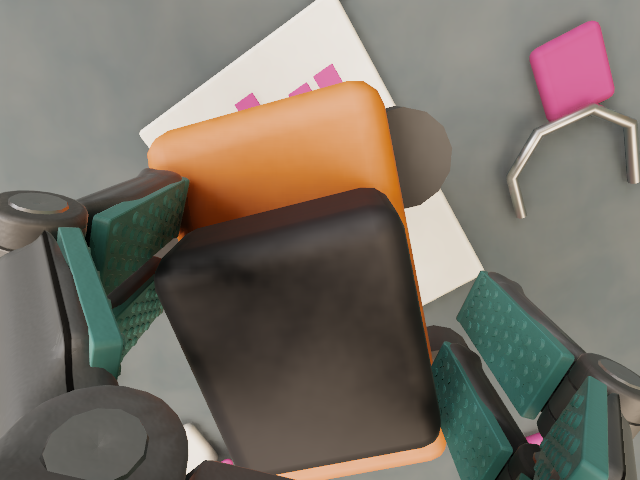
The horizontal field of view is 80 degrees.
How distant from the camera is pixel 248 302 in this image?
97mm

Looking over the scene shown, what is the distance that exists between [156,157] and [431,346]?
0.13 meters

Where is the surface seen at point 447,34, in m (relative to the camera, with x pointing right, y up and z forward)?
(0.072, 0.116, 0.217)

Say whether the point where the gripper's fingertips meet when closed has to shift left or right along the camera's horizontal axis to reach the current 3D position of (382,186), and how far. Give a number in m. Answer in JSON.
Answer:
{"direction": "right", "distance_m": 0.021}

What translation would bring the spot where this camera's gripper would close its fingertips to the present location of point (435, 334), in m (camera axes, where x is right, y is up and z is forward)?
(0.053, -0.023, 0.045)

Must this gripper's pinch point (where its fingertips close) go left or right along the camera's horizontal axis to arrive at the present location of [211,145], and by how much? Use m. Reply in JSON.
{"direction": "left", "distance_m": 0.032}

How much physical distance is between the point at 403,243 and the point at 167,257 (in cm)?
6.1

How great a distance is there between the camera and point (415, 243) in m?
0.25

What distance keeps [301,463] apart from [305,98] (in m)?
0.11

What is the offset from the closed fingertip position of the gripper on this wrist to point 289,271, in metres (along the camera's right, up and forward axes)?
(-0.007, 0.012, -0.034)

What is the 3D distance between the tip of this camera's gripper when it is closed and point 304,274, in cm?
3.6

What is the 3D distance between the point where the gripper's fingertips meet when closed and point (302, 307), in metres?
0.03

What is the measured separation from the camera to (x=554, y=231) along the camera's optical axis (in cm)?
25.7

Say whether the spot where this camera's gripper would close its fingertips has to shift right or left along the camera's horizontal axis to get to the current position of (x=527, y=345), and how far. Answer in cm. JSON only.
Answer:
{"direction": "right", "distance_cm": 5.4}

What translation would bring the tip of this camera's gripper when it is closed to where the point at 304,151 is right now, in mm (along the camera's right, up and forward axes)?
(-4, 47, -11)

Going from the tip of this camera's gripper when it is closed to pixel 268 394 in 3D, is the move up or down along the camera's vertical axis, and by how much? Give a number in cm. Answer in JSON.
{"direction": "down", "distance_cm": 2.4}

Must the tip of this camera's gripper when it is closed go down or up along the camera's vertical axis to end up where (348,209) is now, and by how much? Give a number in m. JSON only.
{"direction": "up", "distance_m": 0.027}

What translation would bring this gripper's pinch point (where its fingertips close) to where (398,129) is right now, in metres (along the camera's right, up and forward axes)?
(0.028, 0.058, 0.003)

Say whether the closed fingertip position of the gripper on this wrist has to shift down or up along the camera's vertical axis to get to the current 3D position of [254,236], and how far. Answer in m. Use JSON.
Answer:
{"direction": "up", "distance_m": 0.021}

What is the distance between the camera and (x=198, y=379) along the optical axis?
0.354ft
